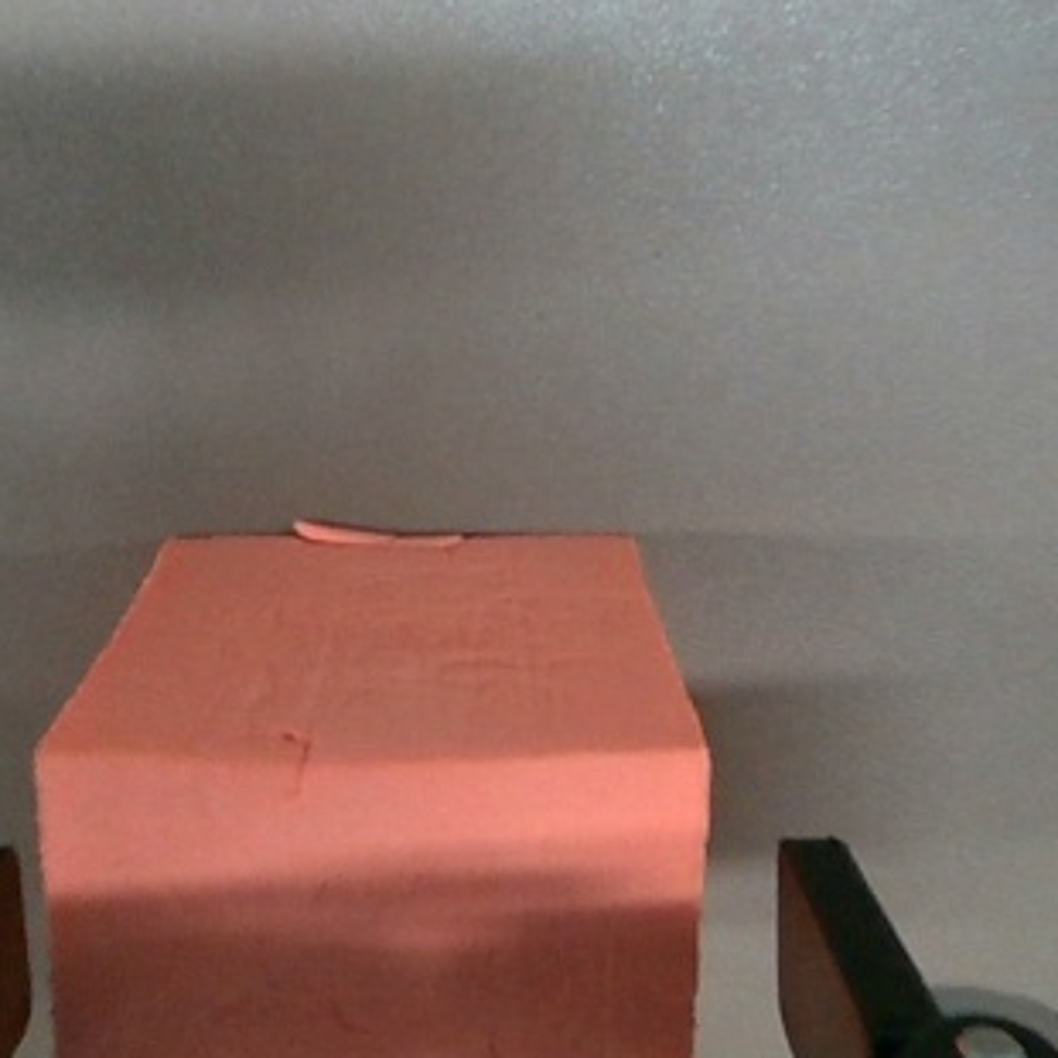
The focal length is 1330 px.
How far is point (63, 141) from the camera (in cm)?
16.1
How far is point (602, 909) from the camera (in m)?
0.119
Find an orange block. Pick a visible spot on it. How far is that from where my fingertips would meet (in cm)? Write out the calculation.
Where the fingertips would meet: pixel (406, 888), depth ~ 16.4 cm
Orange block: pixel (373, 793), depth ~ 11.7 cm
Forward = object depth - fingertip depth = 11.7 - 16.4 = -4.7 cm
Right of the fingertips ~ 0.0 cm
Down from the fingertips ~ -2.6 cm
Straight-line distance = sqrt(forward**2 + right**2 + down**2) = sqrt((-4.7)**2 + 0.0**2 + (-2.6)**2) = 5.4 cm
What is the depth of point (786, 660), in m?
0.180
